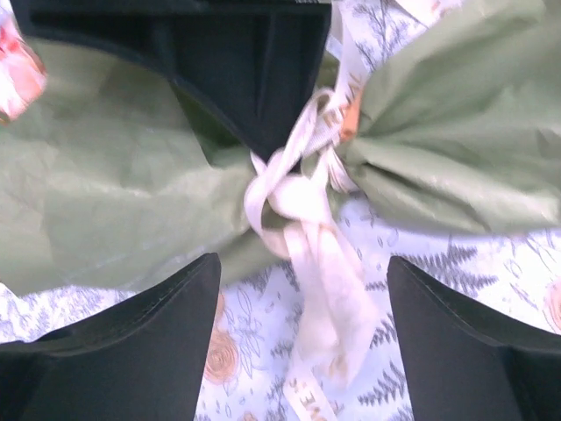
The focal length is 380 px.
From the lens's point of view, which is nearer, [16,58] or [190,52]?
[190,52]

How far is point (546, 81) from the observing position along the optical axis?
0.141 metres

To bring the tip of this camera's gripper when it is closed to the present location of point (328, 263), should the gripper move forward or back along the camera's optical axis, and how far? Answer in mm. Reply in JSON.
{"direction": "forward", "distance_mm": 37}

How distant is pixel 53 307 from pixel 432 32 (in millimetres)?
376

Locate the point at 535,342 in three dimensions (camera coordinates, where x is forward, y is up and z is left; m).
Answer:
(0.064, -0.024, -0.046)

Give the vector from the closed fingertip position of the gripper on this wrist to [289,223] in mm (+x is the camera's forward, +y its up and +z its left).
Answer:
(40, 14, 5)

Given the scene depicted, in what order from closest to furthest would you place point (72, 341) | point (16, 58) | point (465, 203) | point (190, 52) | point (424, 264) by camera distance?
1. point (72, 341)
2. point (190, 52)
3. point (465, 203)
4. point (424, 264)
5. point (16, 58)

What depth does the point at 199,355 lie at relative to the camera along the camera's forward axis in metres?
0.124

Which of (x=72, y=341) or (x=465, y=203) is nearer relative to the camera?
(x=72, y=341)

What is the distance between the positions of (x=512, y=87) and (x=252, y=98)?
11.1 centimetres

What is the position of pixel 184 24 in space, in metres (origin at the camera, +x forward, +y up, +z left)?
(0.131, 0.063, 0.032)

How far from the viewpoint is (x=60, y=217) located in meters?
0.180

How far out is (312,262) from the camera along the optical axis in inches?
7.46

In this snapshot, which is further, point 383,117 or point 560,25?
point 383,117

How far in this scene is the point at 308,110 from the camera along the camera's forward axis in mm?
171

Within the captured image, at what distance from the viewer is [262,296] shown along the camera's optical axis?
0.267 meters

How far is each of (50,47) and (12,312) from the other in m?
0.275

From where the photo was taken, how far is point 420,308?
104 mm

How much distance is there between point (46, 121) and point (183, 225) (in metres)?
0.106

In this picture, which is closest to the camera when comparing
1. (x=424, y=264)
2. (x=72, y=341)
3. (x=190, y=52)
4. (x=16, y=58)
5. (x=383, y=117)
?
(x=72, y=341)

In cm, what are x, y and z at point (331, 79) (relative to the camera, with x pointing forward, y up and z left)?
(18.3, 6.4, -2.5)

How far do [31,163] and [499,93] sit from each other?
0.735 ft

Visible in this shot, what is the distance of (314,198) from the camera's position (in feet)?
0.595

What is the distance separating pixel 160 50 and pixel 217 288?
0.086 meters

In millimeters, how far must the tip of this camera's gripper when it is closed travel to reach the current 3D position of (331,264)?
41

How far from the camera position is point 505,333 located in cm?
7.1

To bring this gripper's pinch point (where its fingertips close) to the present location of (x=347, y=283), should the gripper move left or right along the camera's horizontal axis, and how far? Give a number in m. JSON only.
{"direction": "right", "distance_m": 0.024}
